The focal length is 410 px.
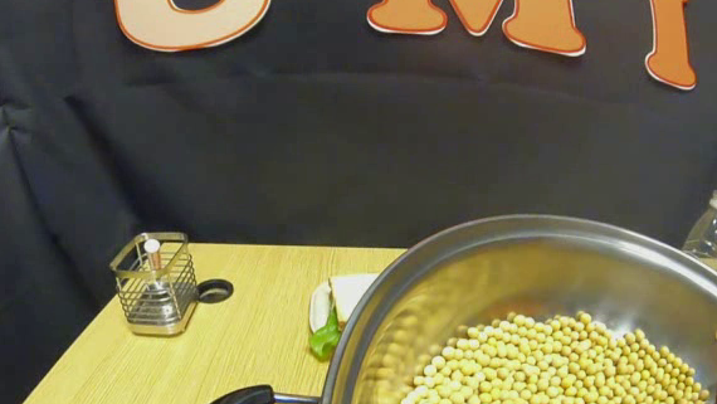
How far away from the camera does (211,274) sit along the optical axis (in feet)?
1.797

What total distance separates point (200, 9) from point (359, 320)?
1.840 ft

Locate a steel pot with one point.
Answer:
(541, 267)

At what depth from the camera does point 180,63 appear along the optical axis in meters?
0.533

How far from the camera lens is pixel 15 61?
1.609 ft

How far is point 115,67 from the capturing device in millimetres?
531

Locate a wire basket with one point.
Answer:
(155, 283)

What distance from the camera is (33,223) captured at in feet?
1.868

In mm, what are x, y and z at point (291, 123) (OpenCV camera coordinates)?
(-95, -132, 579)

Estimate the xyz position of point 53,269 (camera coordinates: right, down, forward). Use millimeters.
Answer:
(-586, 133, 604)

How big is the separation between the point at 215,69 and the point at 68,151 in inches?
12.98

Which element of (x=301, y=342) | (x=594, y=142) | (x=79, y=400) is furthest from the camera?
(x=594, y=142)

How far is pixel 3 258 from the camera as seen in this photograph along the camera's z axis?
19.21 inches

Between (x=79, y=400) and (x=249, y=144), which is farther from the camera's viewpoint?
(x=249, y=144)

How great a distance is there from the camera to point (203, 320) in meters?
0.441

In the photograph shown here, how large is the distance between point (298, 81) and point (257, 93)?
65 millimetres

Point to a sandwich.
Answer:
(333,311)

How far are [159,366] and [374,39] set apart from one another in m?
0.534

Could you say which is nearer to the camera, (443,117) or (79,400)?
(79,400)

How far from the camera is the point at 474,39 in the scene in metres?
0.502
